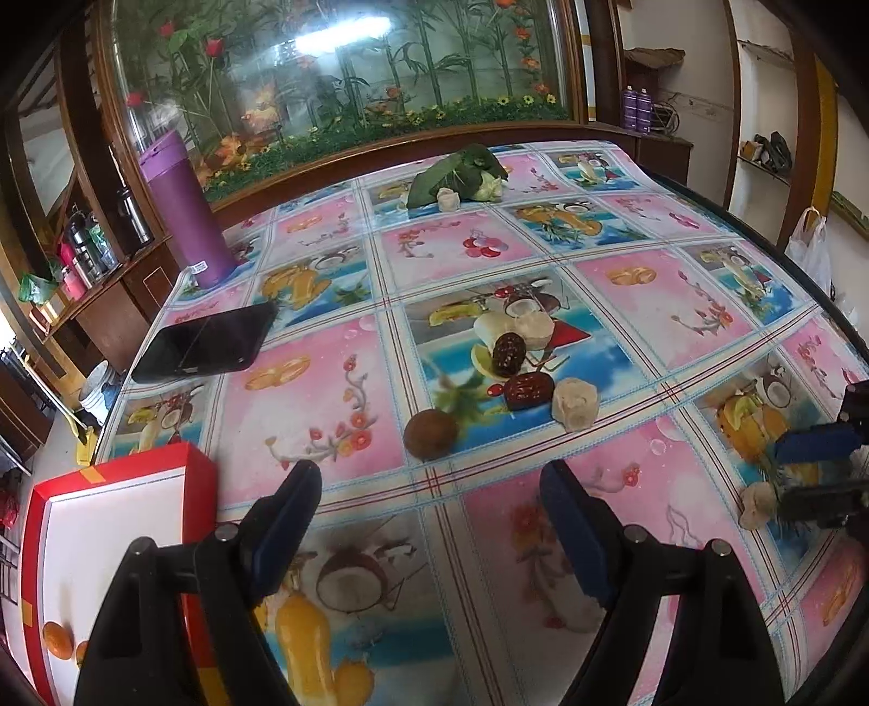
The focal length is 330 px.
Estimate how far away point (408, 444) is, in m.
0.155
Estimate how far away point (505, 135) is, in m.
0.994
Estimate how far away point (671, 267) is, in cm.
23.8
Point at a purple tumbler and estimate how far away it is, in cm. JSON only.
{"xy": [188, 212], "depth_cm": 29.4}
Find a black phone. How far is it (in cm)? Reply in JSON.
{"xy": [209, 348], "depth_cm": 24.5}
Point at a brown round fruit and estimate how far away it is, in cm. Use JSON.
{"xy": [430, 435], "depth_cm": 15.0}
